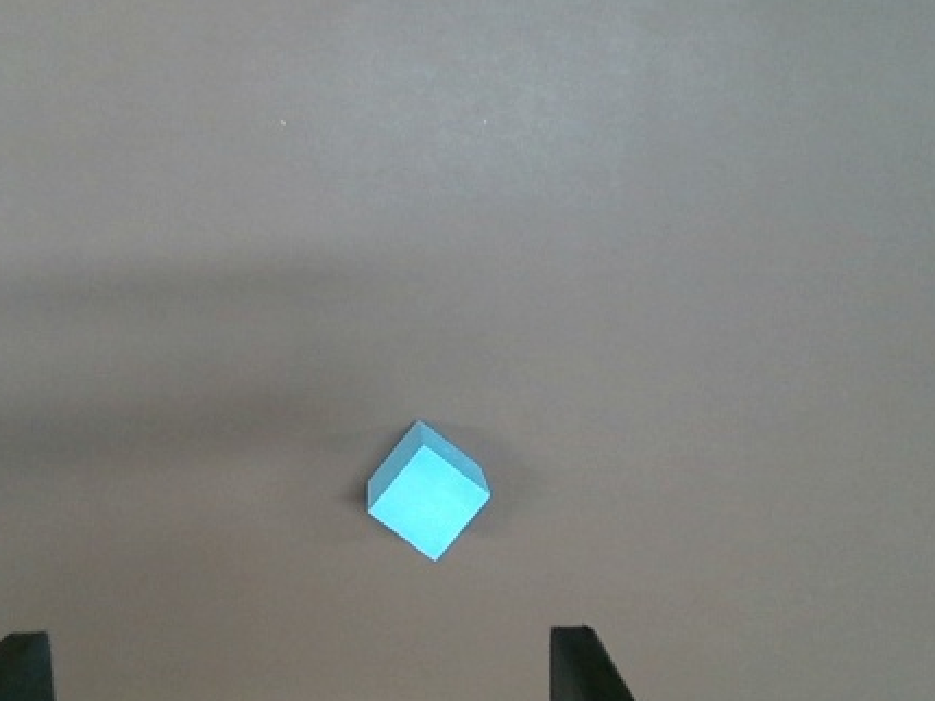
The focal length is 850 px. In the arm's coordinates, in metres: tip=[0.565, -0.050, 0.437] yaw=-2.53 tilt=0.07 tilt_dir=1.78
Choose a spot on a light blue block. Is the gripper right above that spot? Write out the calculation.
Light blue block: at (430, 490)
Where the gripper would land: (356, 305)
Offset right in the picture ≈ 0.050 m
Offset up in the picture ≈ -0.117 m
Picture right, in the arm's axes = (cos(yaw), sin(yaw)) = (cos(-2.53), sin(-2.53)) = (-0.819, -0.574)
Picture up, in the arm's axes = (-sin(yaw), cos(yaw)) = (0.574, -0.819)
Move = offset right × picture right + offset up × picture up = 0.050 × (-0.819, -0.574) + (-0.117) × (0.574, -0.819) = (-0.108, 0.067) m
New position = tip + move = (0.565, -0.050) + (-0.108, 0.067) = (0.457, 0.017) m
Length of the move = √((-0.108)² + 0.067²) = 0.127 m
Lined up (within 0.02 m)? 0.127 ≥ 0.02, so no
